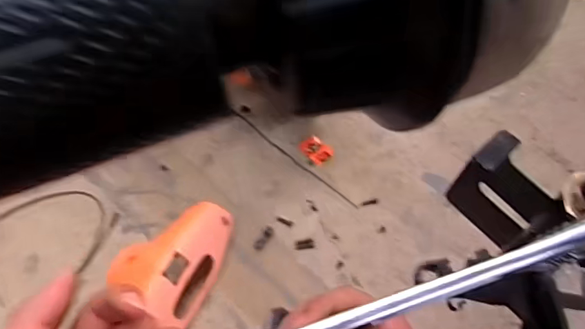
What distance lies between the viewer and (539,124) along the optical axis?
3.809 feet

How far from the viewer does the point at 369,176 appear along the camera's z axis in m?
1.036

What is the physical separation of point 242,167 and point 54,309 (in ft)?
2.675

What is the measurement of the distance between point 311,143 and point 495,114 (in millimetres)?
471

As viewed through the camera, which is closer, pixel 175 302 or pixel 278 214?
pixel 175 302

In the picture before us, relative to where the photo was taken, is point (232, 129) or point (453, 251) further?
point (232, 129)

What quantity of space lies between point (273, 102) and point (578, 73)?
809 millimetres

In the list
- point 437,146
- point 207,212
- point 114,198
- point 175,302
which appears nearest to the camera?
point 175,302

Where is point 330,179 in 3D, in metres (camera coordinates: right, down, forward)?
(0.084, 0.033, 1.025)

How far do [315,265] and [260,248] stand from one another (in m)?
0.109

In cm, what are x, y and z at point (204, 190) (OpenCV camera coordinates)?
(-18.5, 5.5, 101.6)

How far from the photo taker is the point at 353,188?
3.322ft

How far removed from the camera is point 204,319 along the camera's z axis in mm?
855

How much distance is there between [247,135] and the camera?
1.111 m

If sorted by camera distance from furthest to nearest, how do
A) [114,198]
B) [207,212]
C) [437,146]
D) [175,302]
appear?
[437,146] > [114,198] > [207,212] > [175,302]

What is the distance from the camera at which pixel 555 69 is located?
49.40 inches

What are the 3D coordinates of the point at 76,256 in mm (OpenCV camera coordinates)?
(-408, 174, 929)

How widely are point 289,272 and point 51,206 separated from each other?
506mm

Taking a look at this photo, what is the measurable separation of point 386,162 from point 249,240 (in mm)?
358

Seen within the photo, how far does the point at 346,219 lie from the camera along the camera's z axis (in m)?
0.966

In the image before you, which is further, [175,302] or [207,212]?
[207,212]

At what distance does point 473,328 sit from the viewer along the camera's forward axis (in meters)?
0.828

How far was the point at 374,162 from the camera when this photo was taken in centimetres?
106.0
